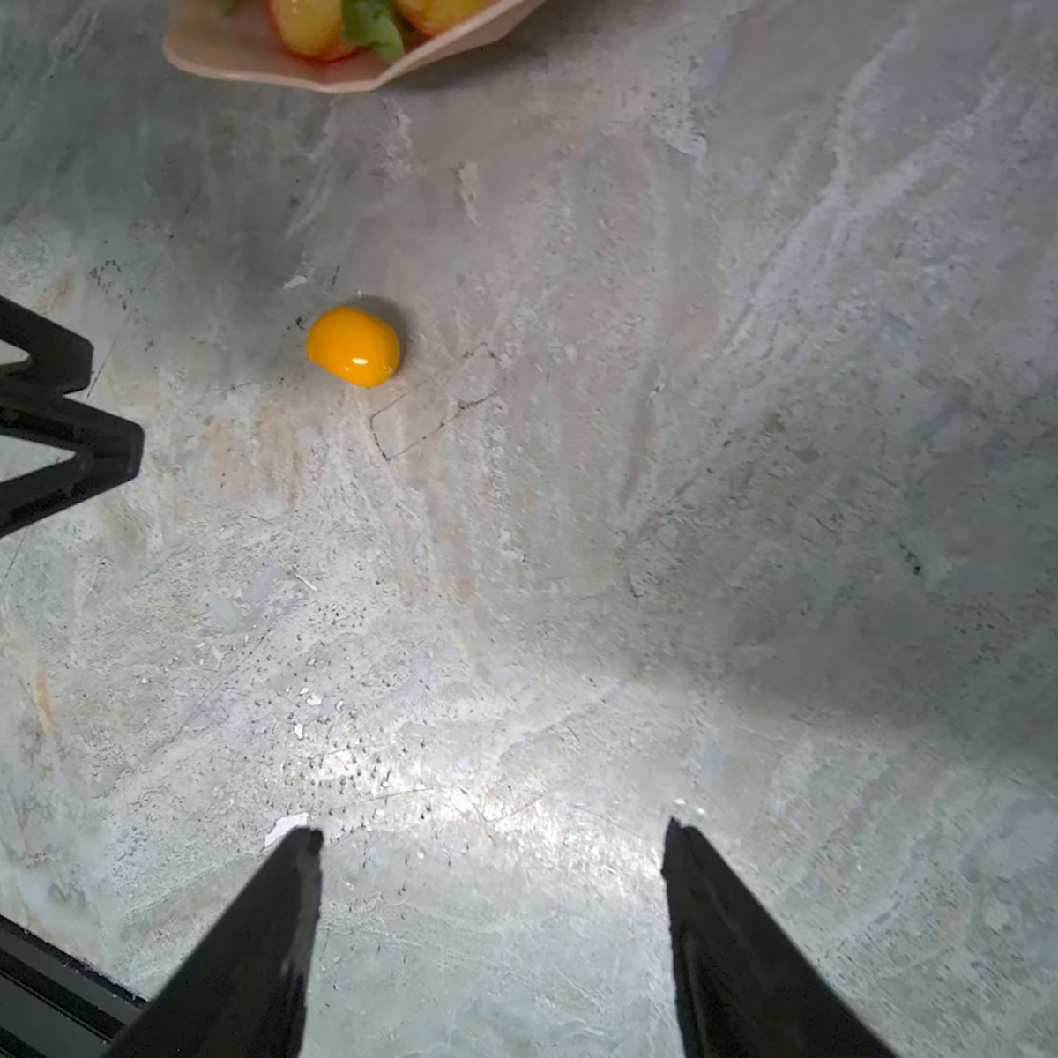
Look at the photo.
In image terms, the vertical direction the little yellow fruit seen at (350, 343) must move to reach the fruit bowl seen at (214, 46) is up.
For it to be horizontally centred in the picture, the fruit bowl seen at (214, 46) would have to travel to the right.
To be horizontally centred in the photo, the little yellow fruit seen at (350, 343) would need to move right.
